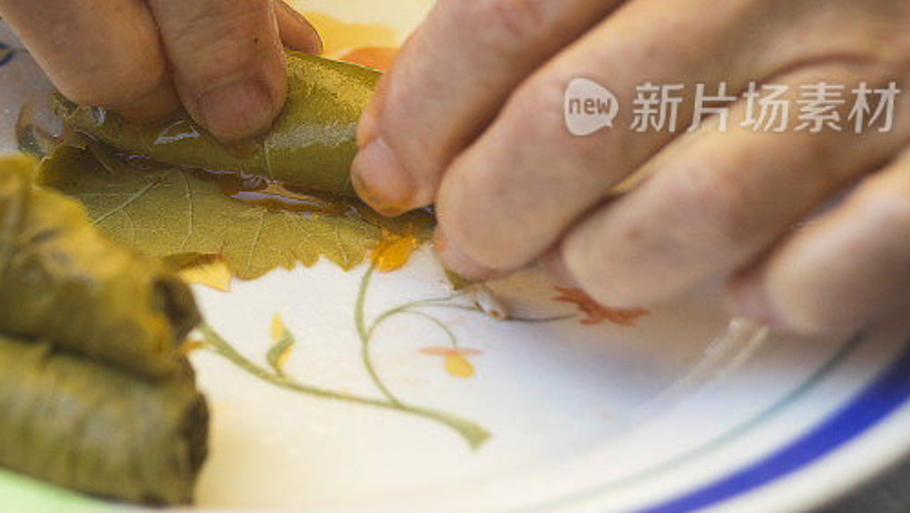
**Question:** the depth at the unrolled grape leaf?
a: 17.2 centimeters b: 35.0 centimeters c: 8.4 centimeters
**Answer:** b

